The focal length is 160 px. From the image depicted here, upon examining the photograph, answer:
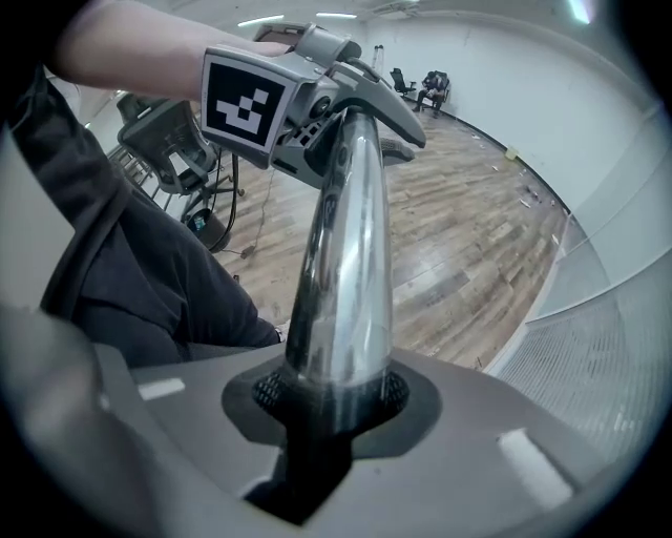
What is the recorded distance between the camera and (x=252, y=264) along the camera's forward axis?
0.968m

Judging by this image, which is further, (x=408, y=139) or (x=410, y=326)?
(x=410, y=326)

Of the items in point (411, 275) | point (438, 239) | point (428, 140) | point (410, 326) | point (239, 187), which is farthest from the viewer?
point (428, 140)

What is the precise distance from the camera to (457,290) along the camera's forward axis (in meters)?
0.828

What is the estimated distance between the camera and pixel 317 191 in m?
1.252

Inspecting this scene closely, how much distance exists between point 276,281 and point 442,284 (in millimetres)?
989

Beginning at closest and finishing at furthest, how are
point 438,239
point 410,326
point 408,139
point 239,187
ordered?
point 408,139 < point 410,326 < point 438,239 < point 239,187

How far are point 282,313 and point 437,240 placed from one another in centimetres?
109.3

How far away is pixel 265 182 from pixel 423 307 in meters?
1.662

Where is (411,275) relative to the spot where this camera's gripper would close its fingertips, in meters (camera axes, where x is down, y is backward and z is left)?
(0.011, -0.782, -0.445)

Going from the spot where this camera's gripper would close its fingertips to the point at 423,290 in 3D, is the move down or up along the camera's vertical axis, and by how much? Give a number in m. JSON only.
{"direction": "down", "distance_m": 0.093}

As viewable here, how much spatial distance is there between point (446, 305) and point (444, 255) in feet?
1.098

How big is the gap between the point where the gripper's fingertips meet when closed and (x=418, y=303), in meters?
0.857

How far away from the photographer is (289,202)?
1210 mm

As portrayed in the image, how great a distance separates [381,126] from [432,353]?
298.1 cm

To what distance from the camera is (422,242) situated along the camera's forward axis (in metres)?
0.992

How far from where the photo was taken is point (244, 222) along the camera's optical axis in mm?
1144

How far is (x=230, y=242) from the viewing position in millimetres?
1063

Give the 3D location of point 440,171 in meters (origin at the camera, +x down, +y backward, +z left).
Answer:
(-1.004, -1.402, -1.121)

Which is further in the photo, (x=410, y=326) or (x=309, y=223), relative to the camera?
(x=309, y=223)

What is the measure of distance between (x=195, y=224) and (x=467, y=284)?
1856 millimetres

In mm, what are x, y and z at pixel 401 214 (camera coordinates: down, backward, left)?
(-370, -1107, -482)

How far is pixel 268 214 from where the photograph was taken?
1.159 m

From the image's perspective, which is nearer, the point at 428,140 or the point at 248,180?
the point at 248,180

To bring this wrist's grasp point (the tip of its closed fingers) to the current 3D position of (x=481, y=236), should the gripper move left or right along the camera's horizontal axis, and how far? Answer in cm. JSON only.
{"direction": "right", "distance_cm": 115.7}

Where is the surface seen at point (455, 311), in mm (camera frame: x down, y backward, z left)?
(266, -771, -677)

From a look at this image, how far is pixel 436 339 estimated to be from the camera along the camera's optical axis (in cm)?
71.4
